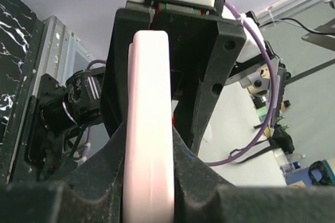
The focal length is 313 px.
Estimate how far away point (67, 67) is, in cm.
71.0
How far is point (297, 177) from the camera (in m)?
2.20
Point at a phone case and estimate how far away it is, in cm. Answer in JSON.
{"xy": [149, 159], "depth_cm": 7.8}
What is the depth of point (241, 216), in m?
0.04
